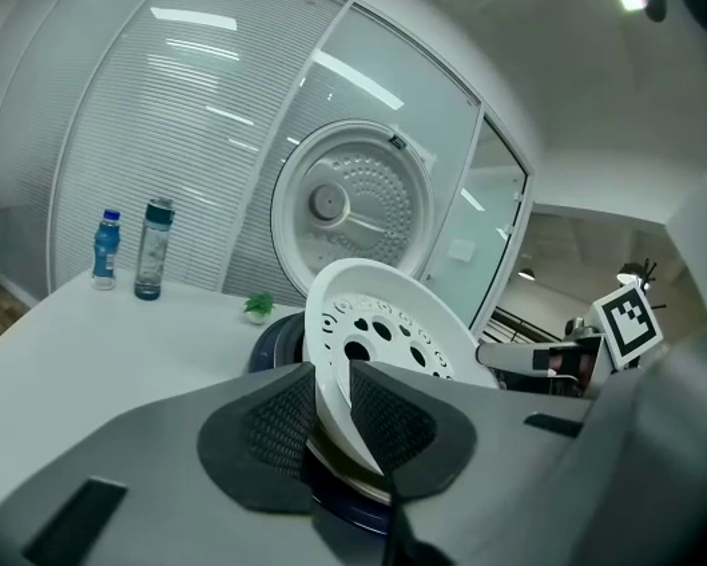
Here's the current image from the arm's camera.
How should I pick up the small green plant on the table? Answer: Grip it gently by its white pot rather than by the leaves, and keep it upright.
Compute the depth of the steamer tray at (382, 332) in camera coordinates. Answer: 18.7 centimeters
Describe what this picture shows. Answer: A gripper holds a white tray with holes over a dark blue round pot on a white table, with two bottles and a small green plant nearby and glass partitions behind.
